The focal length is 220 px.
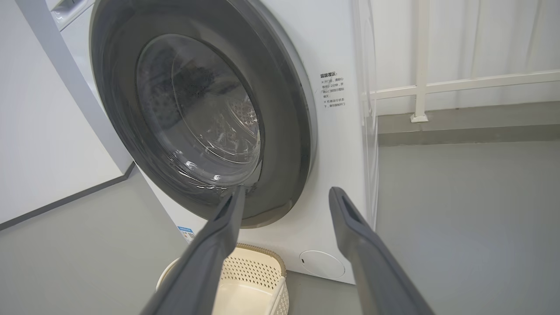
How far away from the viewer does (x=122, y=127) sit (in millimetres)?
451

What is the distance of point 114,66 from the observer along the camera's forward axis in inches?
15.07

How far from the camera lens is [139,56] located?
0.373 meters

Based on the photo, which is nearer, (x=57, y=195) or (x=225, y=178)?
(x=225, y=178)

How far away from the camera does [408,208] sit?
67.3cm

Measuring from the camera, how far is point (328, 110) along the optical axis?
0.301 metres

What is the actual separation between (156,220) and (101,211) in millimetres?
499

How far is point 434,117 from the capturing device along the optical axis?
3.334 feet

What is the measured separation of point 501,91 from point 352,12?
1.157 m

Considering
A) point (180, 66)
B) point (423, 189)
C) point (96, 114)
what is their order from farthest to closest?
1. point (96, 114)
2. point (423, 189)
3. point (180, 66)

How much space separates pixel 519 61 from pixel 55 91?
2.374m

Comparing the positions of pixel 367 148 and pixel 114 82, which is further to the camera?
pixel 114 82

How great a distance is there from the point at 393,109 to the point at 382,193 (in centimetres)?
53.2

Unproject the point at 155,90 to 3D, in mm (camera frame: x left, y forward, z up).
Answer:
(258, 438, 138)

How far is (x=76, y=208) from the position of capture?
4.274ft

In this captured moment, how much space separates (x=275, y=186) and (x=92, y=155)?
5.337ft

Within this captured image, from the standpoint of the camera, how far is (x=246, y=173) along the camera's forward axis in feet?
1.469

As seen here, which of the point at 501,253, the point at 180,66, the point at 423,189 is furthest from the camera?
the point at 423,189

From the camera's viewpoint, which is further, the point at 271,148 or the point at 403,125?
the point at 403,125

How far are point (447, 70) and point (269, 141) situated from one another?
3.316ft

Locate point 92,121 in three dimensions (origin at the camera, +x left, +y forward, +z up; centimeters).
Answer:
(123.8, 137.9, 23.7)

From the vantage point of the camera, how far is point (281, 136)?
0.307 metres

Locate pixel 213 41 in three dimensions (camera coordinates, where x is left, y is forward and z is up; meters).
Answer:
(0.088, 0.283, 0.154)
